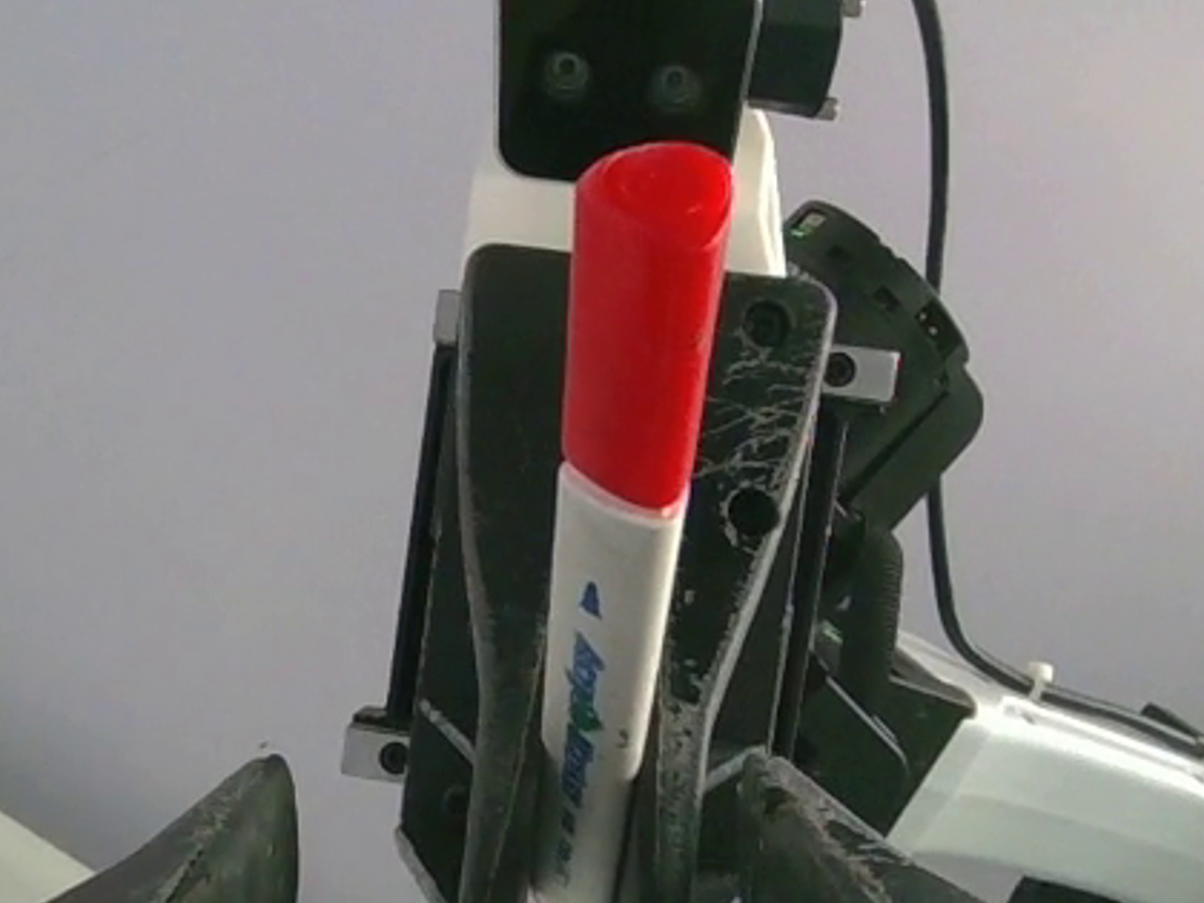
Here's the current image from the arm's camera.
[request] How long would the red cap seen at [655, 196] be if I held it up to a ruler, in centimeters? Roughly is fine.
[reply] 3 cm
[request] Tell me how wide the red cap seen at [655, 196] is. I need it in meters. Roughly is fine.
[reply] 0.01 m
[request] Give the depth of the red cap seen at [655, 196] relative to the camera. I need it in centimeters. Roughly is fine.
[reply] 9 cm
